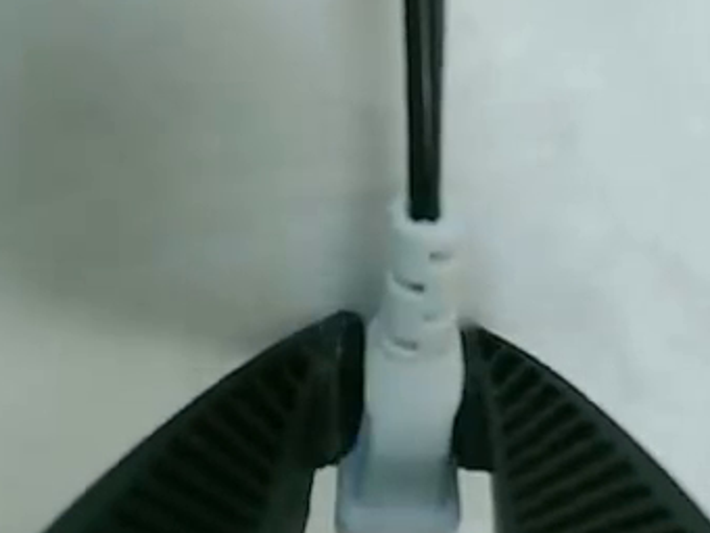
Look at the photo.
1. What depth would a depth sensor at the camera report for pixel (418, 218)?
roughly 10.3 centimeters
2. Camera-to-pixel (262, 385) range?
roughly 11.1 centimeters
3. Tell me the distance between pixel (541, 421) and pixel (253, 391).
roughly 3.3 centimeters
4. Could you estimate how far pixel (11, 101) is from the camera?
roughly 10.6 centimeters
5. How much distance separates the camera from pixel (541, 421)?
roughly 10.6 centimeters
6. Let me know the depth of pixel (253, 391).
roughly 11.1 centimeters
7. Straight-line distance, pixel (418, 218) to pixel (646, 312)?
roughly 3.3 centimeters
